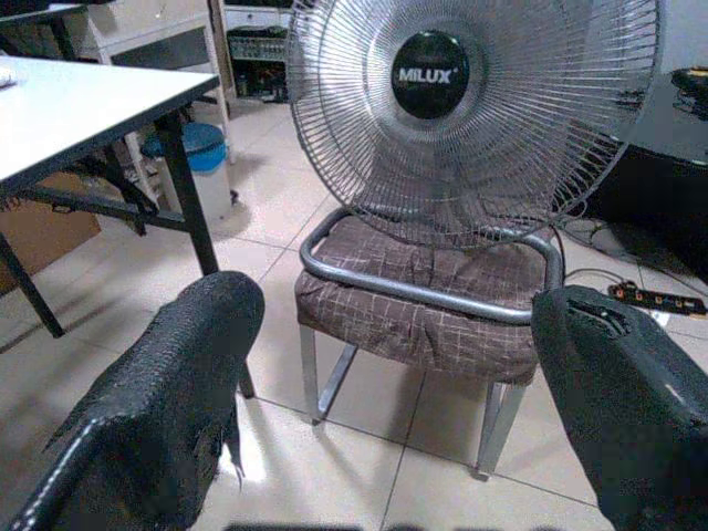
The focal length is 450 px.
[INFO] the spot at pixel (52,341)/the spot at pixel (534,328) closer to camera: the spot at pixel (534,328)
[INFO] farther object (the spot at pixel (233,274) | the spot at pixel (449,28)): the spot at pixel (449,28)
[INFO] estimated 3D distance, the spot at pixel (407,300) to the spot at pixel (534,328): 580 mm
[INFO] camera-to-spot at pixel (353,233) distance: 787 mm
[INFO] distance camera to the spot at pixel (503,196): 569 mm
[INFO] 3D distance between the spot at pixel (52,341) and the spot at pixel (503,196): 1165 mm
